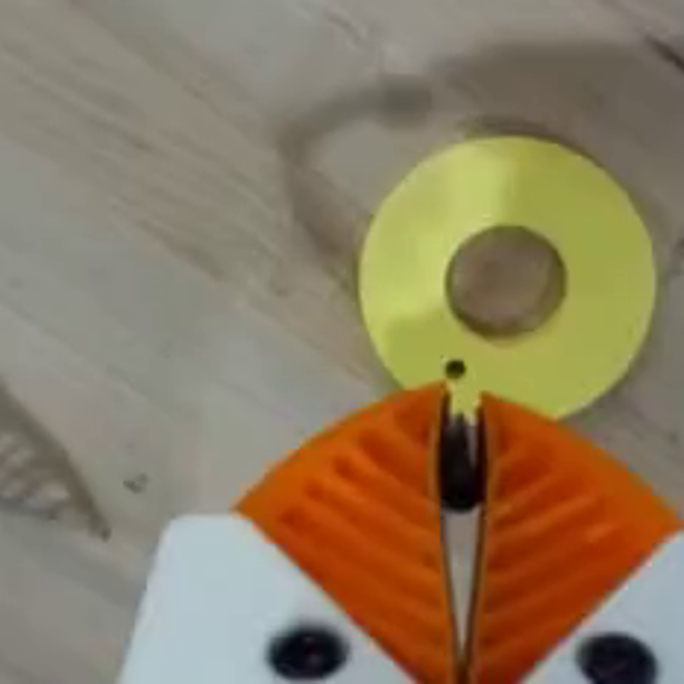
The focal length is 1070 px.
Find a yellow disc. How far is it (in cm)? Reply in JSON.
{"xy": [512, 180], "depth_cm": 30.7}
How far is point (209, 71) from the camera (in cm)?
31.6
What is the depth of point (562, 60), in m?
0.31
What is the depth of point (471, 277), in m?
0.33
